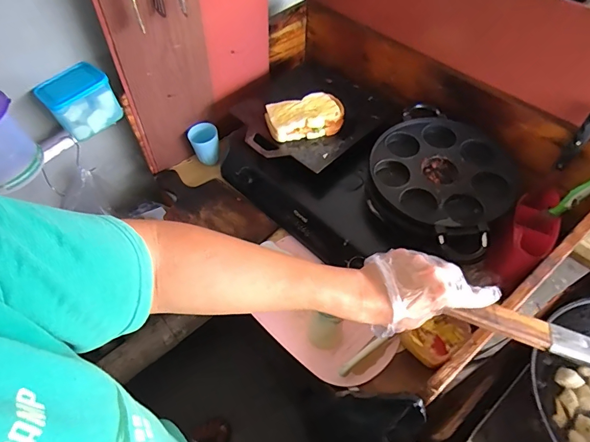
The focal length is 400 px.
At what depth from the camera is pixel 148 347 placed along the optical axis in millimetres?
1351

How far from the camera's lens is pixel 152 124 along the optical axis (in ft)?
3.212

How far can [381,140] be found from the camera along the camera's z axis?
0.885 m

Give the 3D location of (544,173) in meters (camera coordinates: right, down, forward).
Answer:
(0.500, -0.096, 0.849)

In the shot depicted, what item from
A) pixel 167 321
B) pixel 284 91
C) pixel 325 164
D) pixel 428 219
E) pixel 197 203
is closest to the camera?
pixel 428 219

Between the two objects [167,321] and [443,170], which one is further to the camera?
[167,321]

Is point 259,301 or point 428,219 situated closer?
point 259,301

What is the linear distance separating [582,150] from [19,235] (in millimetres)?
896

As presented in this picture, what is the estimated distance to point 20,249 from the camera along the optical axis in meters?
0.250

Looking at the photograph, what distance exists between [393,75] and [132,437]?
970 millimetres

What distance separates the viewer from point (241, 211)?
0.986 m

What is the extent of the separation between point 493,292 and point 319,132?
537mm

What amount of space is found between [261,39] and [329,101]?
10.25 inches

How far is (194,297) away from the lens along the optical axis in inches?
15.95

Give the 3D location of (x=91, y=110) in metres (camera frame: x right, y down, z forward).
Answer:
(-0.433, -0.236, 0.825)

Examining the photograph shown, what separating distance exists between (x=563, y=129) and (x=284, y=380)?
1.195 metres

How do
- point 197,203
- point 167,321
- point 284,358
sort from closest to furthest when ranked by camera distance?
point 197,203 → point 167,321 → point 284,358

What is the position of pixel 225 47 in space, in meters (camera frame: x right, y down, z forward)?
(-0.171, -0.420, 0.964)

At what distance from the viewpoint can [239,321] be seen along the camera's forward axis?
1575 mm

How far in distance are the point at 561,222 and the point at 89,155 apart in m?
1.111

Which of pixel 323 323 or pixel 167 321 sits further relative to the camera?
pixel 167 321

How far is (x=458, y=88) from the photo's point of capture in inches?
35.28

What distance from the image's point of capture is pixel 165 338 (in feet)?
4.496
